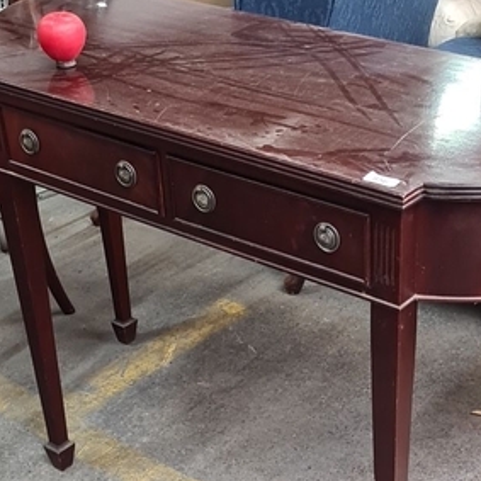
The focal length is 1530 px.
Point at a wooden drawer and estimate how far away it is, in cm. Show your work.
Location: (267, 221)
Edges: (169, 189), (367, 257)
Size in pixels = sqrt((367 - 169)**2 + (257 - 189)**2) = 209 px
Actual size ~ 32.0 cm
Depth = focal length * actual size / size in pixels = 1530 * 32.0 / 209 = 234.3 cm
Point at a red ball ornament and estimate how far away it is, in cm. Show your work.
Location: (62, 38)
Edges: (53, 12), (70, 67)
Size in pixels = sqrt((70 - 53)**2 + (67 - 12)**2) = 58 px
Actual size ~ 9.5 cm
Depth = focal length * actual size / size in pixels = 1530 * 9.5 / 58 = 250.6 cm
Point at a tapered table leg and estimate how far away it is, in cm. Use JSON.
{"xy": [391, 454], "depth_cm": 239.3}
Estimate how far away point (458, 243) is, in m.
2.207
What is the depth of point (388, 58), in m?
2.658
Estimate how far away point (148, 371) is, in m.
3.395
